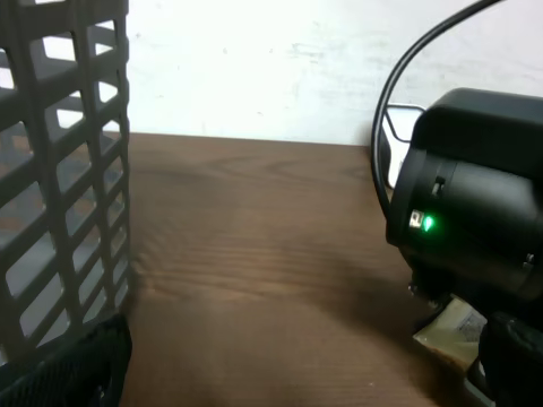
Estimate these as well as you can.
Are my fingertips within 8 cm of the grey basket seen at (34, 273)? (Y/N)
N.

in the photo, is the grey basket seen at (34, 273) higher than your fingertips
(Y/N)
Y.

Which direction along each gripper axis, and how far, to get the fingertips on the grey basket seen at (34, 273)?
Left 11.2 cm / down 2.1 cm / forward 5.3 cm.

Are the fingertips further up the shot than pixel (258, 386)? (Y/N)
Y.

